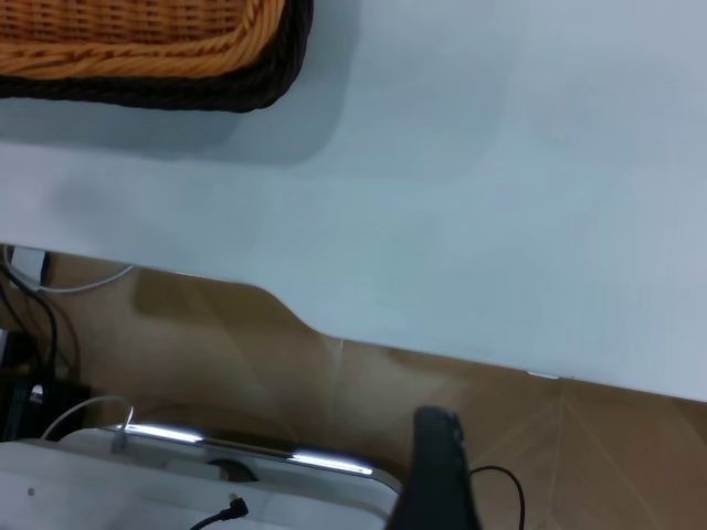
Input: How far is point (71, 173) located from the black basket @ (266, 83)?
Output: 0.179 m
Input: What is the distance between the camera and point (98, 396)?
Output: 1.229 m
Input: How far does the camera sit from point (512, 416)?
Output: 1.140 m
Input: What is the range offset of point (90, 250) behind the black basket @ (266, 83)?
Output: 0.098 m
Input: Determine the distance from the brown basket @ (134, 33) to point (90, 250).
Output: 0.142 m
Input: Can you tell how far the brown basket @ (134, 33) is from the camera?
Output: 0.416 m
Input: How much extra depth does point (101, 313) have over point (390, 191)?
Output: 0.823 m
